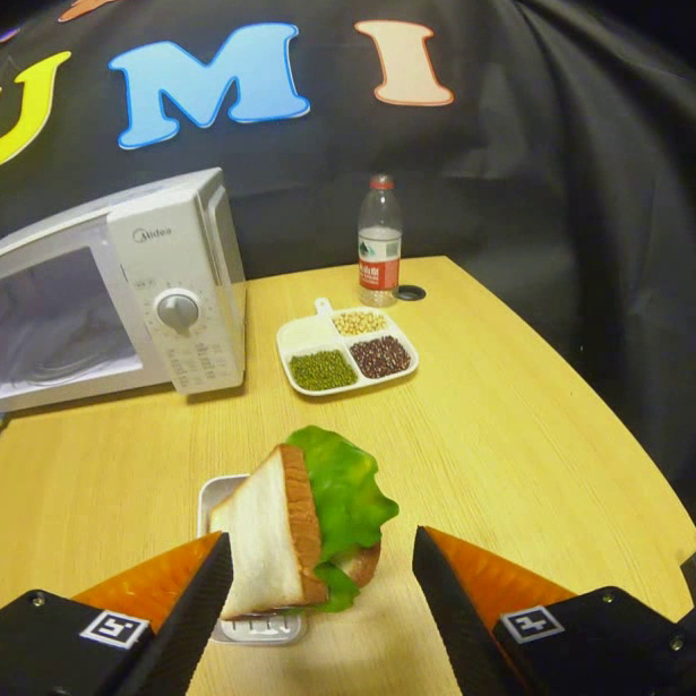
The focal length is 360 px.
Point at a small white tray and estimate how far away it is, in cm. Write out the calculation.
Location: (308, 335)
Endpoints: (279, 358), (399, 328)
Apparent size = √((399 - 279)² + (358 - 328)²) = 124 px
Physical size ≈ 15.8 cm
Depth = focal length · physical size / apparent size = 360 · 15.8 / 124 = 45.9 cm
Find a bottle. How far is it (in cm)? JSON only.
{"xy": [378, 222], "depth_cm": 44.1}
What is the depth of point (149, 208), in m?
0.235
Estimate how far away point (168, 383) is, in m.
0.440
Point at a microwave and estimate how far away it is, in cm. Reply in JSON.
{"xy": [36, 309], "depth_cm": 44.7}
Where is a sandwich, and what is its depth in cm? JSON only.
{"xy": [302, 516], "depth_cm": 16.9}
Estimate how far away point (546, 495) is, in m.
0.277
